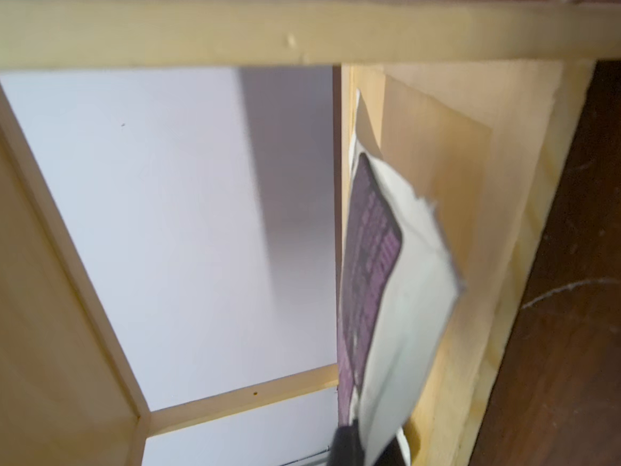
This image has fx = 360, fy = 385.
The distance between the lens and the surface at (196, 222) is forty-five centimetres.
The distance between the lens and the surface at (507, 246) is ten centimetres.
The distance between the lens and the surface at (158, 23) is six centimetres.
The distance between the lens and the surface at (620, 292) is nine centimetres.
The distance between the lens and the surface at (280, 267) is fifty-two centimetres.
